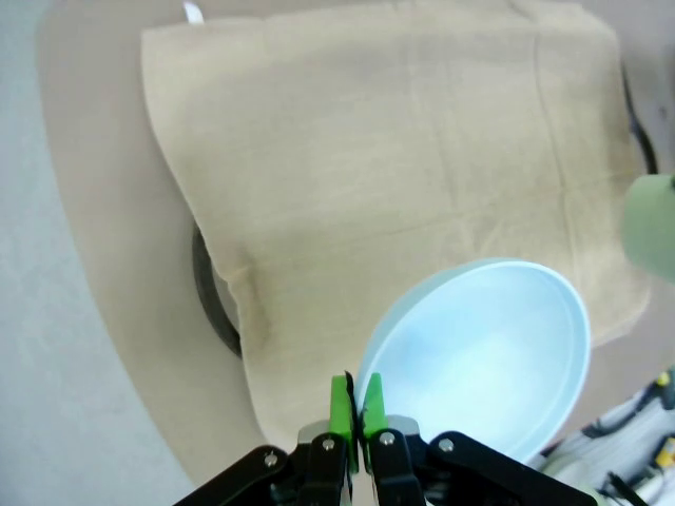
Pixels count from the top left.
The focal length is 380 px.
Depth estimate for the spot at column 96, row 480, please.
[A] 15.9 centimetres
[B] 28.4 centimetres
B
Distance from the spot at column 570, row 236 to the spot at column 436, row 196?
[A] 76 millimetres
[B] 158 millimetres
B
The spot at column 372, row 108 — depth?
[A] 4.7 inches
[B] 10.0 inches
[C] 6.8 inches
B
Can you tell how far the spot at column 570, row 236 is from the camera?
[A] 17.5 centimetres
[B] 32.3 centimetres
B
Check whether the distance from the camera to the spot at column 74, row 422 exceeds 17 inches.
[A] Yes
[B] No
B
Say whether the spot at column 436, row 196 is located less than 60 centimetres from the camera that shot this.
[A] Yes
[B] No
A
